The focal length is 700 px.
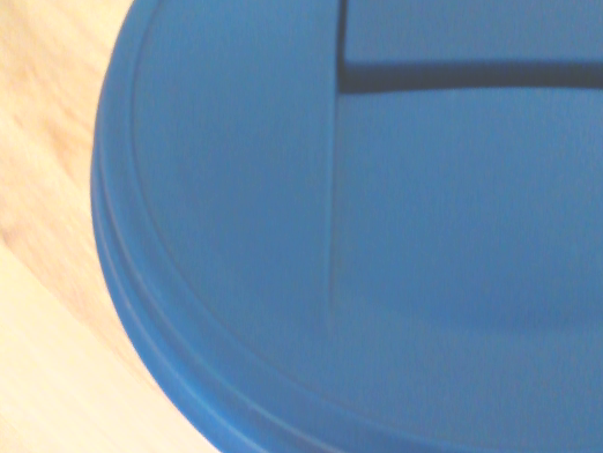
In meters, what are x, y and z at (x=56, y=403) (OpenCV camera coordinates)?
(-0.134, 0.097, 0.384)

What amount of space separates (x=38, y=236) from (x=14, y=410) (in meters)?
0.10

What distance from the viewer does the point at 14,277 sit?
0.39 meters

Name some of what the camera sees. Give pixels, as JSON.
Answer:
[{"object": "lid", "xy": [404, 220]}]

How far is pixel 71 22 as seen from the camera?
1.303ft

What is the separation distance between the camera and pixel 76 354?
387 millimetres

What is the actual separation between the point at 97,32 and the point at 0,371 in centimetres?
19.5

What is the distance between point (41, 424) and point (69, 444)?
0.062 ft

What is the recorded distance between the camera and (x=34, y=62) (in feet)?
1.29

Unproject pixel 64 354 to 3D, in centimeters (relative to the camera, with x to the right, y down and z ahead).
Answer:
(-13.1, 7.0, 38.6)

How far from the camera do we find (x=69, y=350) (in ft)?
1.27

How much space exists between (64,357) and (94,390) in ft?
0.08

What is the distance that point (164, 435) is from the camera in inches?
15.30

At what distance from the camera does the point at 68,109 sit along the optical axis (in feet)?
1.29

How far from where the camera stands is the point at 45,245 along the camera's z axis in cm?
38.8
